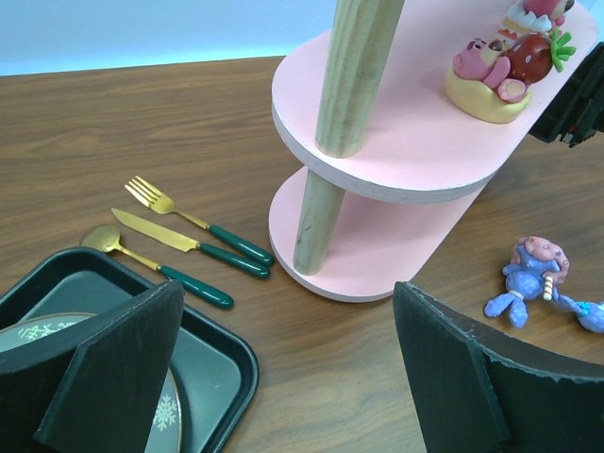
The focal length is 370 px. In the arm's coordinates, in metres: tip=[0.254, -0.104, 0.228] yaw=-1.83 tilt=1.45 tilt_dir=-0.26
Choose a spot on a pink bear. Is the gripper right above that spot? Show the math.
Pink bear: at (481, 61)
Spot straight below the gripper: (277, 396)
Error right in the image ≈ 0.125 m
Error up in the image ≈ 0.168 m
Image right, in the arm's axes = (cos(yaw), sin(yaw)) = (cos(-1.83), sin(-1.83)) = (-0.256, -0.967)
Image up, in the arm's axes = (-sin(yaw), cos(yaw)) = (0.967, -0.256)
Move = error right * image right + error up * image up = 0.125 * (-0.256, -0.967) + 0.168 * (0.967, -0.256) = (0.130, -0.164) m
New position = tip + move = (0.254, -0.104) + (0.130, -0.164) = (0.384, -0.268) m
Distance to move = sqrt(0.130^2 + (-0.164)^2) = 0.209 m
Lined up (within 0.02 m)? 0.209 >= 0.02, so no
